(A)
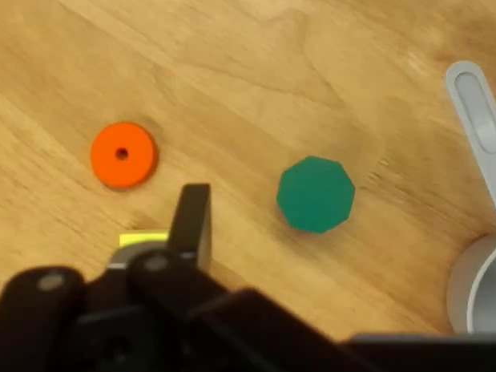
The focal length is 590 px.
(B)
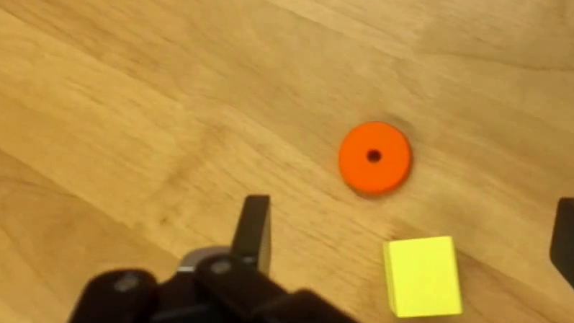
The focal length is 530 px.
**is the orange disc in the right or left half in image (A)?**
Left

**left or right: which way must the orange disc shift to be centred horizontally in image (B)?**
Left

